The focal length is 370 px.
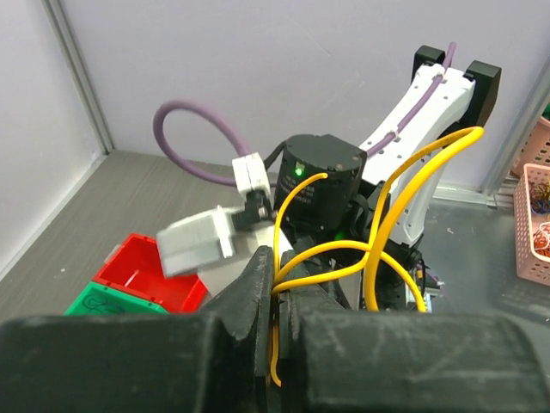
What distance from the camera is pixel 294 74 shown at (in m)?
0.807

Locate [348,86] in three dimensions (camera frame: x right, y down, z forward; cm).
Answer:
(15.9, -25.9, 80.0)

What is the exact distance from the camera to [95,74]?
90.8 cm

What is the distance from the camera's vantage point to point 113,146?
3.465 ft

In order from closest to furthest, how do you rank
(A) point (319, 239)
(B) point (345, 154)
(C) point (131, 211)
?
1. (B) point (345, 154)
2. (A) point (319, 239)
3. (C) point (131, 211)

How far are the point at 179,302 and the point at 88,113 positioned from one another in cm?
58.4

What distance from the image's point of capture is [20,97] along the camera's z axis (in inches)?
29.96

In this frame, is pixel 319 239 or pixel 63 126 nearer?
pixel 319 239

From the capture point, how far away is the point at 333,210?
0.264m

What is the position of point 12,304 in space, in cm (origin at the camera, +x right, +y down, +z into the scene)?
(-49.9, 18.5, 70.4)

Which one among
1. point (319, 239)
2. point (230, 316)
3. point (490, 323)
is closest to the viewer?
point (490, 323)

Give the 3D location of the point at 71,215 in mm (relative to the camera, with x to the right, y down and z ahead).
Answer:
(-474, 21, 868)

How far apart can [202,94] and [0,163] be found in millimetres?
440

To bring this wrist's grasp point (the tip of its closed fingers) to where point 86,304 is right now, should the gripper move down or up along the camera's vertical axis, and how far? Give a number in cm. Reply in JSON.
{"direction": "down", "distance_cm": 14.7}

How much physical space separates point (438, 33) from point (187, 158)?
0.675 metres

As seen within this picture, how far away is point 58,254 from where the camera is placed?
2.589 ft

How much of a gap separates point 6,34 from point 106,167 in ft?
1.199

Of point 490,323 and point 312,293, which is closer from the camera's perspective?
point 490,323

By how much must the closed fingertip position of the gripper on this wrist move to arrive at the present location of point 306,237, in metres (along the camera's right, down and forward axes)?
(0.024, 0.004, 0.126)

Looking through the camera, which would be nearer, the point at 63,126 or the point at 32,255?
the point at 32,255

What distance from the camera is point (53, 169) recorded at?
34.52 inches

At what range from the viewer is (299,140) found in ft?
0.865

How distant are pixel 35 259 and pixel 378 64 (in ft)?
2.689

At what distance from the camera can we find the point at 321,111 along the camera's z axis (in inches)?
33.79

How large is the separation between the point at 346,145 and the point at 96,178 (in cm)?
86.4

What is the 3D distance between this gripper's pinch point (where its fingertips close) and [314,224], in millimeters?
123

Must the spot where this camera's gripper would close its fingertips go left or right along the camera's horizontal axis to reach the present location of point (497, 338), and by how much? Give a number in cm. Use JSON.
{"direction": "right", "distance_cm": 2.0}
